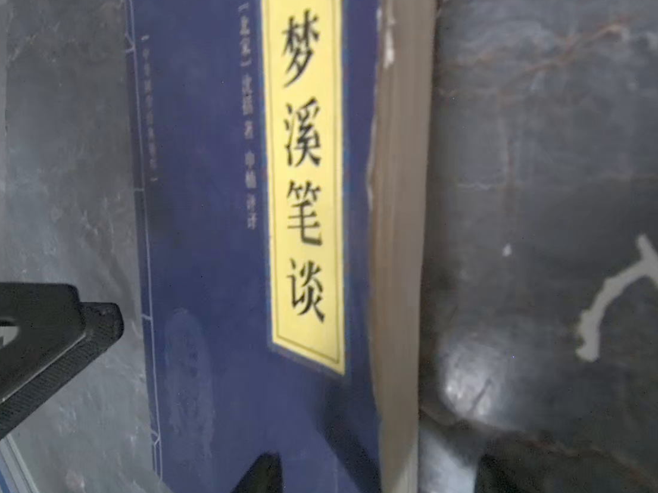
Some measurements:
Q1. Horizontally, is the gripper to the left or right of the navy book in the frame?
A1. Right.

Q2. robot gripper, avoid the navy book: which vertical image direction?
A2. Down.

